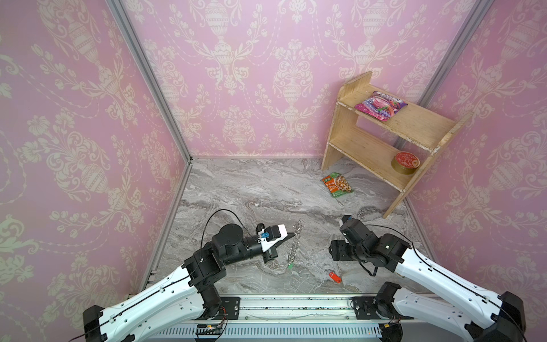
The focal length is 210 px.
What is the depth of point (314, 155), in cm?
127.0
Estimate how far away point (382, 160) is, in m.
0.925
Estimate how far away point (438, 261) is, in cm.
90.1
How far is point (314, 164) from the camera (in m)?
1.210
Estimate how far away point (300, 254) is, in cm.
87.1
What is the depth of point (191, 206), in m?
1.028
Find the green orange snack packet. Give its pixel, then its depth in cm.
(336, 183), 110.3 cm
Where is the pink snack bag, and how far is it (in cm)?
(382, 106), 76.1 cm
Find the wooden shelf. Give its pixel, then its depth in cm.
(391, 140), 117.5 cm
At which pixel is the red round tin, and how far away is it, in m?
(404, 163), 0.863 m
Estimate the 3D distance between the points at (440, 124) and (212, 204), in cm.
98.9
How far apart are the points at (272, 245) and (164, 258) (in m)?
0.589
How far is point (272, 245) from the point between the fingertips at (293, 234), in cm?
11.0
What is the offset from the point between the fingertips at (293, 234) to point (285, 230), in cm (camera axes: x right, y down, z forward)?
-2.8, -3.8, -10.1
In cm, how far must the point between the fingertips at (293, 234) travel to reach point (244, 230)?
17.8
